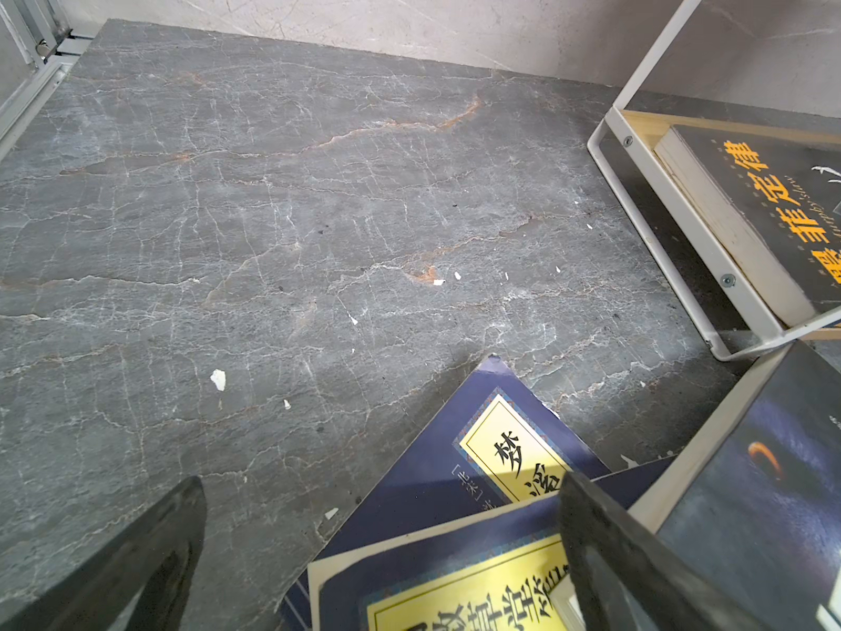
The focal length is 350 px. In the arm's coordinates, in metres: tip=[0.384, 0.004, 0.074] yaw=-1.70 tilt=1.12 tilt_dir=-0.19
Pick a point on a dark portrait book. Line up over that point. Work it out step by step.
Dark portrait book: pixel (791, 202)
Where the gripper would land: (364, 528)
Offset right in the image ≈ 0.268 m
Offset up in the image ≈ 0.163 m
Image right, in the arm's axes = (cos(yaw), sin(yaw)) = (cos(-1.70), sin(-1.70)) = (-0.129, -0.992)
Image up, in the arm's axes = (-sin(yaw), cos(yaw)) = (0.992, -0.129)
Move = offset right × image right + offset up × image up = 0.268 × (-0.129, -0.992) + 0.163 × (0.992, -0.129) = (0.127, -0.287) m
Target = tip + move = (0.384, 0.004) + (0.127, -0.287) = (0.511, -0.283) m
Distance to move = √(0.127² + (-0.287)²) = 0.314 m
Lined up already (within 0.02 m)? 0.314 ≥ 0.02, so no
